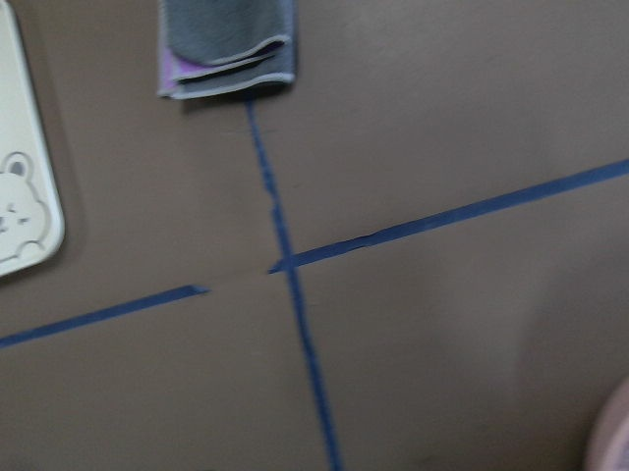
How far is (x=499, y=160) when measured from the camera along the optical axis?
337 mm

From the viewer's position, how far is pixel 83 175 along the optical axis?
1.338 ft

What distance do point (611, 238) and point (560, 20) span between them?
0.534 ft

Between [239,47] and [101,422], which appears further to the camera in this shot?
[101,422]

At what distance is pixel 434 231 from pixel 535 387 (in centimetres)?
13.3

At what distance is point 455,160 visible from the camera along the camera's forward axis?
1.126ft

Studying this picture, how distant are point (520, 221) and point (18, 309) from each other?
1.448 ft

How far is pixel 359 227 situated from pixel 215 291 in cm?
13.2

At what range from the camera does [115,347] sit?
399mm

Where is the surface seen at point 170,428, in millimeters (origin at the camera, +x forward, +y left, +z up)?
(387, 124, -166)

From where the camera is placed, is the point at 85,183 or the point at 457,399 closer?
the point at 457,399

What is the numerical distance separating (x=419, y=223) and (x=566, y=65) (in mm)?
155

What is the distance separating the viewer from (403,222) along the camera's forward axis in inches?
13.79

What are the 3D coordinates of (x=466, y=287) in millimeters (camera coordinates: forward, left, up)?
(340, -113, -40)

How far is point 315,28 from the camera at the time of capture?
36.7 centimetres

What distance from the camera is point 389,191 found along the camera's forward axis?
1.157 feet

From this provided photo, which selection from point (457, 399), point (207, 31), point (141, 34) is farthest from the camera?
point (141, 34)

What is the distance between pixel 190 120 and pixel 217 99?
3.0 cm

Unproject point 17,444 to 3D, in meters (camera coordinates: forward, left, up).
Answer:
(0.418, 0.276, -0.195)

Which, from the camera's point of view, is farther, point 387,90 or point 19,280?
point 19,280

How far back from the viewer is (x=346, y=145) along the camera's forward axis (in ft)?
1.181

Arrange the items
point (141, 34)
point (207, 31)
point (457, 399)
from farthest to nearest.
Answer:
point (141, 34)
point (207, 31)
point (457, 399)

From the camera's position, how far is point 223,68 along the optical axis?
1.182ft
